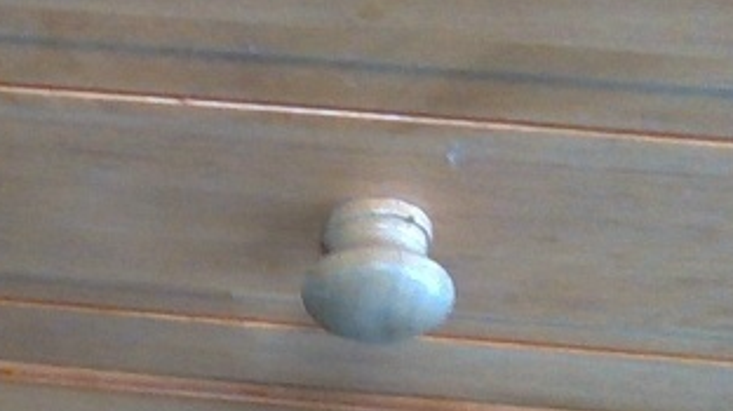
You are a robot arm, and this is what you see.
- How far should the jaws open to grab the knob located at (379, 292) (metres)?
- 0.022 m
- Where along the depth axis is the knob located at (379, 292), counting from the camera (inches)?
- 6.1 in
